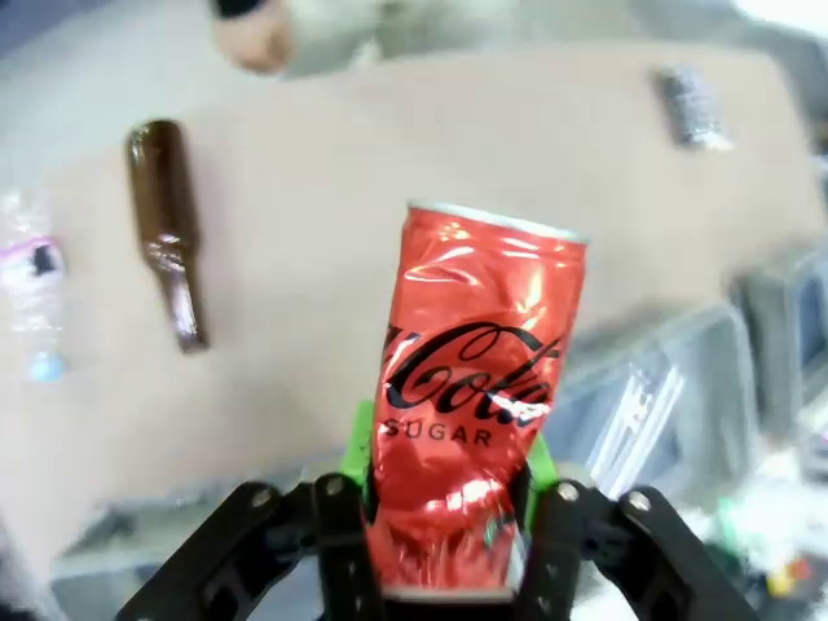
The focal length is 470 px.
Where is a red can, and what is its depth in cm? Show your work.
Position in the image: (479, 388)
Endpoints: (378, 390), (546, 417)
Span in the image = √((546 - 378)² + (417 - 390)²) = 170 px
Physical span ≈ 4.4 cm
Distance = focal length · physical span / span in the image = 470 · 4.4 / 170 = 12.2 cm
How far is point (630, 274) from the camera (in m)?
0.455
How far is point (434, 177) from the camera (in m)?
0.414
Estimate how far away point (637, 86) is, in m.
0.467
